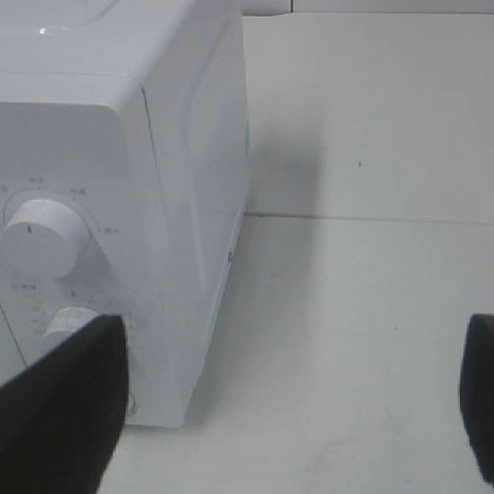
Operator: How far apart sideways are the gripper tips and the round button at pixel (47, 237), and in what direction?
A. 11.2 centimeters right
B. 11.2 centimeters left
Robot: B.
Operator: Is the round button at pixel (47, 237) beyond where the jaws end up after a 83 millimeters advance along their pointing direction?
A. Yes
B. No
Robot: A.
